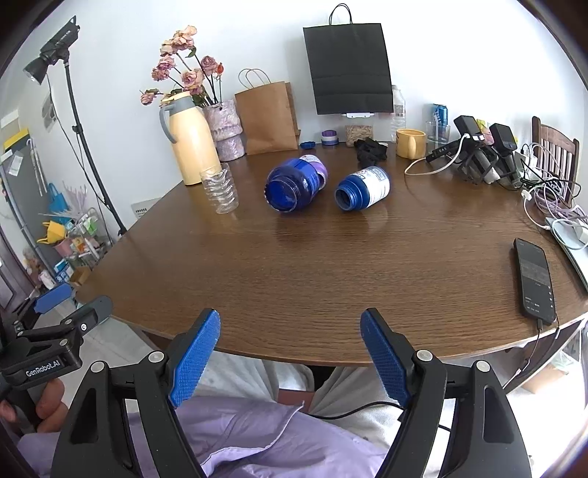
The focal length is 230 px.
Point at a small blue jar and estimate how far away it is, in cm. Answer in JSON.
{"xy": [362, 188], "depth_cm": 34.0}
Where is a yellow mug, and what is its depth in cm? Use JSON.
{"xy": [409, 143], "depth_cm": 50.8}
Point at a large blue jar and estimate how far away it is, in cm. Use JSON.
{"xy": [296, 184], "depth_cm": 36.1}
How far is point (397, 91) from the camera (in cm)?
56.4
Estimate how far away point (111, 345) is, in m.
1.107
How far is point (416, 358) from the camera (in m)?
0.067
